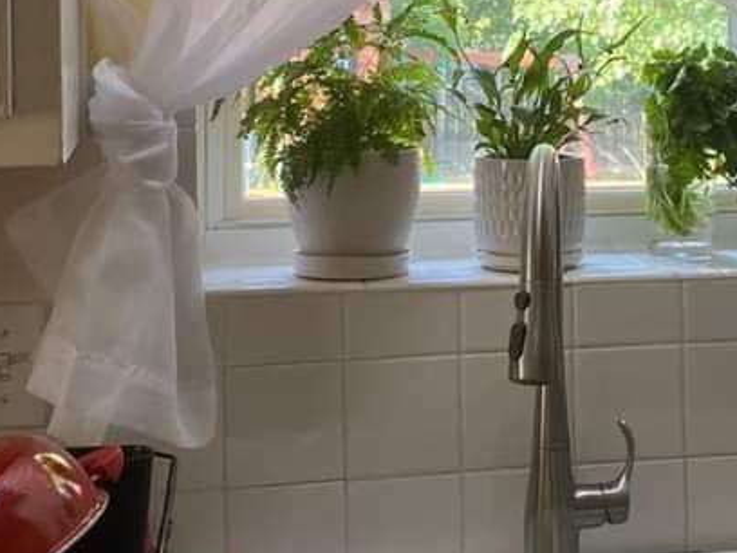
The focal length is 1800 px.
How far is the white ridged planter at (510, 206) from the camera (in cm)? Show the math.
Edges: (514, 159), (514, 276)
Actual span ≈ 12.7 cm
Span in pixels = 276 - 159 = 117 px
Depth = focal length × actual span / span in pixels = 1800 × 12.7 / 117 = 195.4 cm
